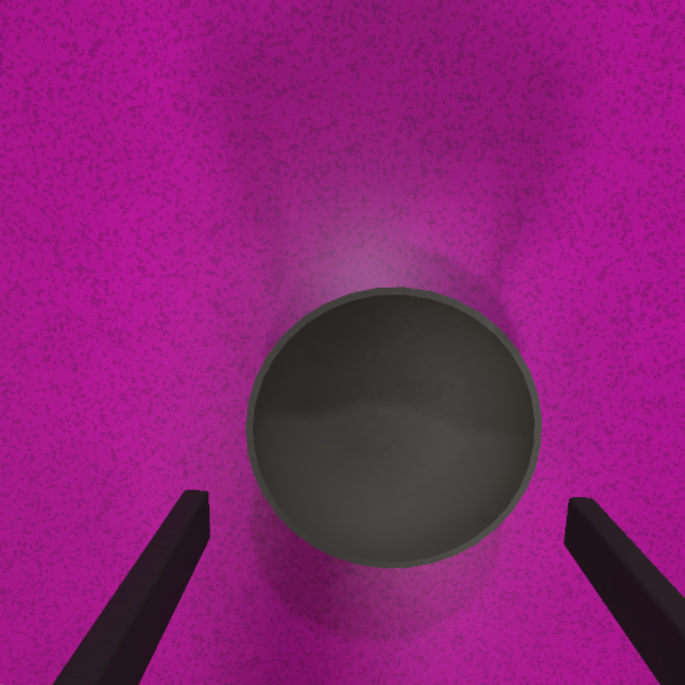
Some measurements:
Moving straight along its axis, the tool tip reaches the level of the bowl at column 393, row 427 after 10.5 centimeters.
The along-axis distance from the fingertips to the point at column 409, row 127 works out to 11.2 centimeters.
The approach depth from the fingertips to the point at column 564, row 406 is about 10.8 centimeters.
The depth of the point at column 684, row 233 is 22.3 centimeters.
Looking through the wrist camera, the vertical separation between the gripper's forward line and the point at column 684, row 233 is 7.3 centimeters up.
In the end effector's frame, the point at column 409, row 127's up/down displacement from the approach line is 11.8 centimeters up.
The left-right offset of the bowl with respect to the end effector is 1.0 centimeters to the right.
